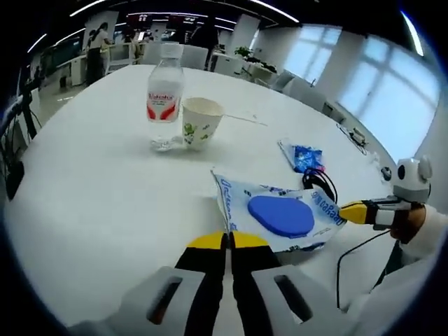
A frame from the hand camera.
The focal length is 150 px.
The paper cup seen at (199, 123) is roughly 0.061 metres across.
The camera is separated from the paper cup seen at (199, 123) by 0.222 metres.
